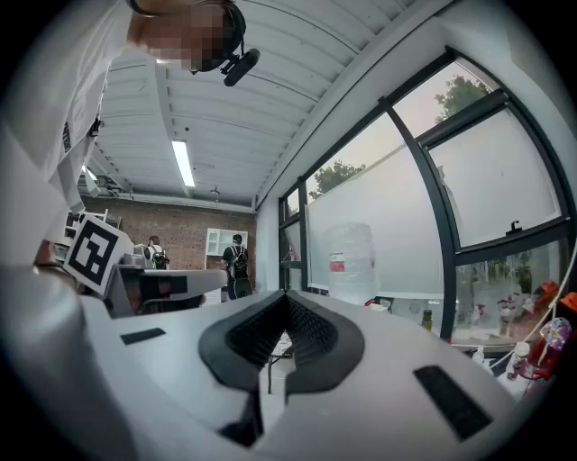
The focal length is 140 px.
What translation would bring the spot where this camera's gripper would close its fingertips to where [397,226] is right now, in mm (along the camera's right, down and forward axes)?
(846, -63, 797)

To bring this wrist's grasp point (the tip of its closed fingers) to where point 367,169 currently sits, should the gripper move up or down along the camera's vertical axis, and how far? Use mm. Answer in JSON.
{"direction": "up", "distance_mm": 621}

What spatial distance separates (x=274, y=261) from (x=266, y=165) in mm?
1831

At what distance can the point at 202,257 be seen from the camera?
9.614ft

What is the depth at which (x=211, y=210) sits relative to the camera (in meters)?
3.237

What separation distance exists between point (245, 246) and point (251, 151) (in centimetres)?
217.6

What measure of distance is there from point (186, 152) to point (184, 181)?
807mm

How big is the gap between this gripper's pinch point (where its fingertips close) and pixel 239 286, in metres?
2.470

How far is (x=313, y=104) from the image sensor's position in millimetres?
1233

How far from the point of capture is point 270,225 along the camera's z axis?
2783 mm

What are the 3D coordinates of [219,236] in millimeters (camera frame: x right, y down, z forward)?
(-1644, 202, 2994)

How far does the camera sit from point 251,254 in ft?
11.303

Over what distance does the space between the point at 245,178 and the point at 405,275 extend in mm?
2915

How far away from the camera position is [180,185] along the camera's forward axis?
2645mm

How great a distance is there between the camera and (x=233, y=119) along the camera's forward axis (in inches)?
53.35

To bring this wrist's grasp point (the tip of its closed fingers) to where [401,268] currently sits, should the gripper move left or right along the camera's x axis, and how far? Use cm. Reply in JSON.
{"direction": "right", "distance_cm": 85.6}

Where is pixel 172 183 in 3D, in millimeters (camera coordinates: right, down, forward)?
(-2698, -1031, 2498)

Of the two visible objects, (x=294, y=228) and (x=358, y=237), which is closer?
(x=358, y=237)

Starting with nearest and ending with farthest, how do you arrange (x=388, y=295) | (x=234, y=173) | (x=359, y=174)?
(x=388, y=295), (x=359, y=174), (x=234, y=173)

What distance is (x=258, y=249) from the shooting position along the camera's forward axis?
3.315 meters

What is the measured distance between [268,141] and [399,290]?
2.289 m

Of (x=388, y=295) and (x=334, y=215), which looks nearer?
(x=388, y=295)

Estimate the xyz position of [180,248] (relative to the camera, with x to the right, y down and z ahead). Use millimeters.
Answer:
(-2603, 509, 2741)

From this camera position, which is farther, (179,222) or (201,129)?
(179,222)

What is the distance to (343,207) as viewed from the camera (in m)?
1.447

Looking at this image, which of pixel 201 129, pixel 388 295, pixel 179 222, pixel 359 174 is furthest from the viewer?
pixel 179 222

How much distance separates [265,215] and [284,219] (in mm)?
449
